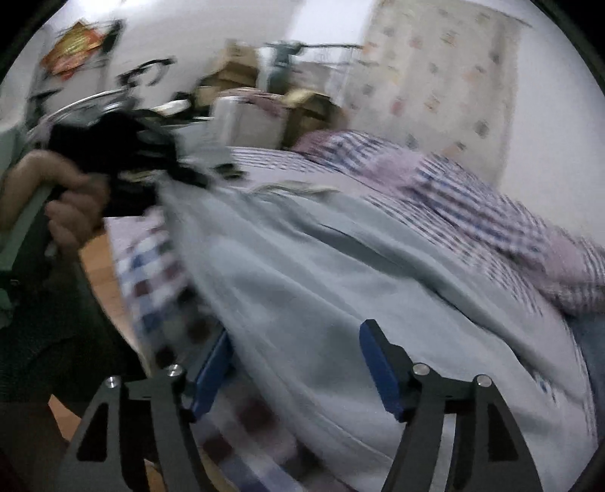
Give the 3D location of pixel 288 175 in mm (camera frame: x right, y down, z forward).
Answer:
(-29, -264, 673)

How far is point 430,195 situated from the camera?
0.780 meters

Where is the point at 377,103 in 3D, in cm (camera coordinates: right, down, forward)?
(54.2, -109.6, 126.8)

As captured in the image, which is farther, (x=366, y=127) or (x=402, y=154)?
(x=366, y=127)

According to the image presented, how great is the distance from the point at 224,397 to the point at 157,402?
121mm

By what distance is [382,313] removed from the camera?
0.225 m

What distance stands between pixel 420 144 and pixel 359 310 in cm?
140.8

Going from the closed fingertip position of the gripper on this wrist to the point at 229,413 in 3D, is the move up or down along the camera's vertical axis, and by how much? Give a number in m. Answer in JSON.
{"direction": "down", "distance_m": 0.080}

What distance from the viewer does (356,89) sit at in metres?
1.327

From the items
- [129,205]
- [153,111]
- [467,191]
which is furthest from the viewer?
[153,111]

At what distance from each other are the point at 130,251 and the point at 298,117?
1470mm

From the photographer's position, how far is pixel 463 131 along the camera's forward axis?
0.944 m

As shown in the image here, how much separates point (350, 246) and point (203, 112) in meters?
1.701

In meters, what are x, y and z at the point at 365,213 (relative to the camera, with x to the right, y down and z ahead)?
(0.124, -0.093, 0.414)

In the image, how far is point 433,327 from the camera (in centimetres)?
22.0

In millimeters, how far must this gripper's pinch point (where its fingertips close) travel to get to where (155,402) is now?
89

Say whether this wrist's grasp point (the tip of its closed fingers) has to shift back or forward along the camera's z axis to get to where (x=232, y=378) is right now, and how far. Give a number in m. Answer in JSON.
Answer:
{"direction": "forward", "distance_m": 0.037}

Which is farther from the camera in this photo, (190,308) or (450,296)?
(450,296)

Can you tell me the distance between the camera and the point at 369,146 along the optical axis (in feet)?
3.126

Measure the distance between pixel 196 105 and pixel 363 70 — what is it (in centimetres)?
128.2

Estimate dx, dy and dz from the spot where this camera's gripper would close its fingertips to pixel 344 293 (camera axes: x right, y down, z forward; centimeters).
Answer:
(4.6, -0.6, 10.4)

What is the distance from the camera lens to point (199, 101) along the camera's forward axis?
1358 mm

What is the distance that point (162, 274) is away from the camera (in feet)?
0.813

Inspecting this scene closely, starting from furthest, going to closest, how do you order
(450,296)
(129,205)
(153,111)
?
(153,111) → (450,296) → (129,205)

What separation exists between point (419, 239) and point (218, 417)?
402 millimetres

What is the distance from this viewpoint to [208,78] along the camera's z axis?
1241 mm

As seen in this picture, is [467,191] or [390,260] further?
[467,191]
